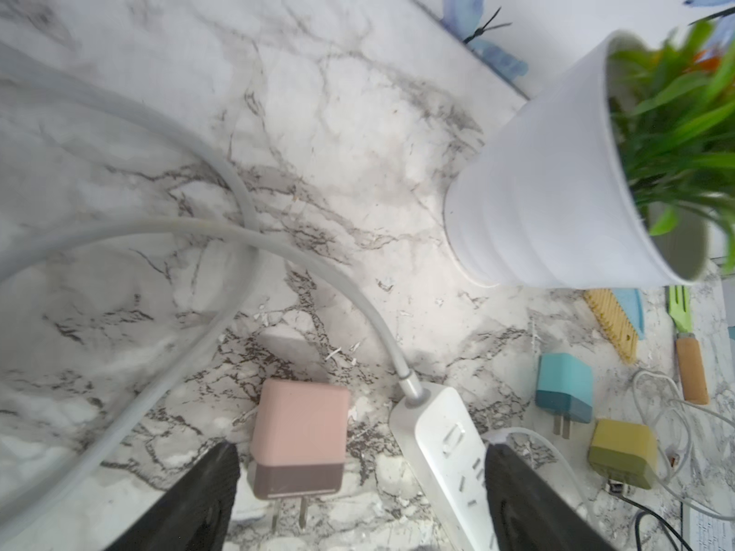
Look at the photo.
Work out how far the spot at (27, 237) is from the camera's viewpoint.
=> Around 12.2 centimetres
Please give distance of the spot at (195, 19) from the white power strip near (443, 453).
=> Around 27.1 centimetres
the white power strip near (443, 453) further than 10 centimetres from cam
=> Yep
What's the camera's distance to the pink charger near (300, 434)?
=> Around 14.0 centimetres
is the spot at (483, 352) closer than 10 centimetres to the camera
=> Nope
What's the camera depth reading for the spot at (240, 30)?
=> Around 18.4 centimetres
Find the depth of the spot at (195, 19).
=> Around 17.2 centimetres
